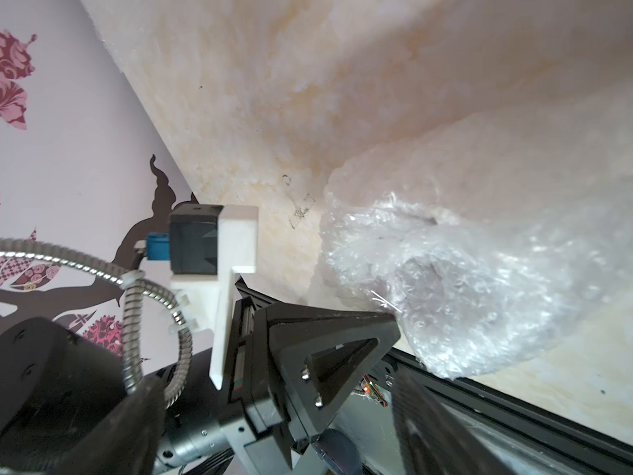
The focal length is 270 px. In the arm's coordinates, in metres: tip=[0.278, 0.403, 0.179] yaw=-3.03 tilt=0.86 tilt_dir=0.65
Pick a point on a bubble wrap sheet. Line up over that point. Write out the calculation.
Bubble wrap sheet: pixel (489, 288)
Where the gripper would land: (398, 252)
Offset right in the picture ≈ 0.035 m
Offset up in the picture ≈ 0.011 m (measured parallel to the ground, though from here the point appears below the landing spot)
Picture right, in the arm's axes = (cos(yaw), sin(yaw)) = (cos(-3.03), sin(-3.03)) = (-0.994, -0.111)
Picture up, in the arm's axes = (-sin(yaw), cos(yaw)) = (0.111, -0.994)
Move = offset right * picture right + offset up * picture up = 0.035 * (-0.994, -0.111) + 0.011 * (0.111, -0.994) = (-0.034, -0.015) m
Target = tip + move = (0.278, 0.403) + (-0.034, -0.015) = (0.244, 0.388) m
Distance to move = sqrt((-0.034)^2 + (-0.015)^2) = 0.037 m
Already lined up (within 0.02 m)? 0.037 >= 0.02, so no
